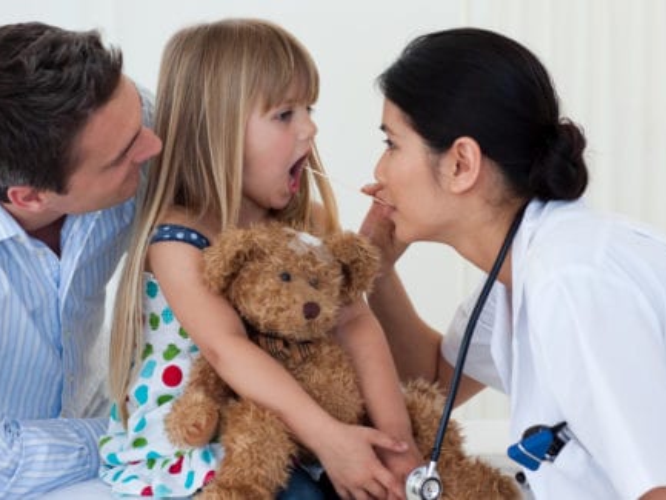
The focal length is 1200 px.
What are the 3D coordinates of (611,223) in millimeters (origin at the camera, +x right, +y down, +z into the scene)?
(358, -34, 1563)

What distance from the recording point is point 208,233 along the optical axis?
192 centimetres

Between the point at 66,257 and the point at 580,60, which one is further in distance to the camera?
the point at 580,60

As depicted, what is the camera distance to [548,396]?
1.52 meters

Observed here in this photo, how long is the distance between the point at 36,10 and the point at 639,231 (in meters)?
2.63

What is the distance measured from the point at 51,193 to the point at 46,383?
0.37 metres

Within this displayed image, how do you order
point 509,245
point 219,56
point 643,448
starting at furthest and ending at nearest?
point 219,56
point 509,245
point 643,448

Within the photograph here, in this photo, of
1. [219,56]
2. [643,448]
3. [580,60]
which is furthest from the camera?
[580,60]

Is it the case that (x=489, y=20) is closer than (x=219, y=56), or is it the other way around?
(x=219, y=56)

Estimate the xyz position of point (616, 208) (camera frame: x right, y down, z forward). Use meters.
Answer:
(0.86, -0.13, 3.70)

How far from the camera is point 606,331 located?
142 centimetres

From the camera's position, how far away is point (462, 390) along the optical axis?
7.39 feet

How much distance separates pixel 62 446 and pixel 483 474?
66cm

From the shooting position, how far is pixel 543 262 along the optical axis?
4.95 feet

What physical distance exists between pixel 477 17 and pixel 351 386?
2123 millimetres

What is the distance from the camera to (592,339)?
4.66 ft

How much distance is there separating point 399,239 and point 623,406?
55 centimetres

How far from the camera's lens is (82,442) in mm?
1936

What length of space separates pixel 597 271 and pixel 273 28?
79 centimetres

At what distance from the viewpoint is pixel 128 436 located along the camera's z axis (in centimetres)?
187

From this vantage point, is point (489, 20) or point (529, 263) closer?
point (529, 263)

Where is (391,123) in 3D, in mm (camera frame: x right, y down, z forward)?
(83, -180, 1720)

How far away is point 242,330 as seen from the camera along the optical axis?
1.79m
